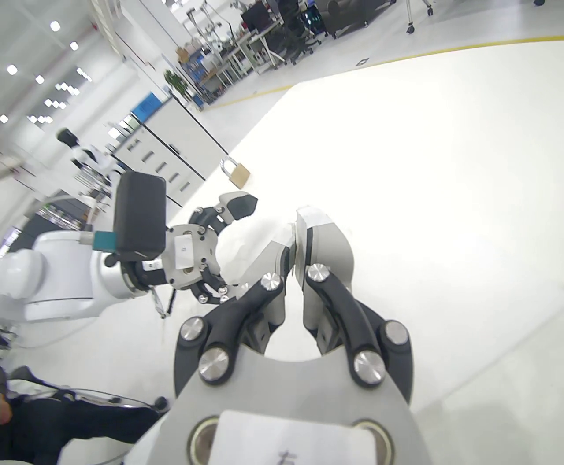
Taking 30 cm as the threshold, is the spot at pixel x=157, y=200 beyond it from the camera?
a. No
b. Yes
a
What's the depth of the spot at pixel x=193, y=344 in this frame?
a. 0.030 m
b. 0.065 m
b
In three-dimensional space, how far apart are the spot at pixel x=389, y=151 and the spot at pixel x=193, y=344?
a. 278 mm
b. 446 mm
a
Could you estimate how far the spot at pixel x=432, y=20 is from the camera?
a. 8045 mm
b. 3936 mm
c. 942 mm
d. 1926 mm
d
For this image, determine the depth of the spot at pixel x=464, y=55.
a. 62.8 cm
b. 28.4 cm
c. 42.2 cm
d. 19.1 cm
b
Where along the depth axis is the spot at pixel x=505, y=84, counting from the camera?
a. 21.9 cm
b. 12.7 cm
a
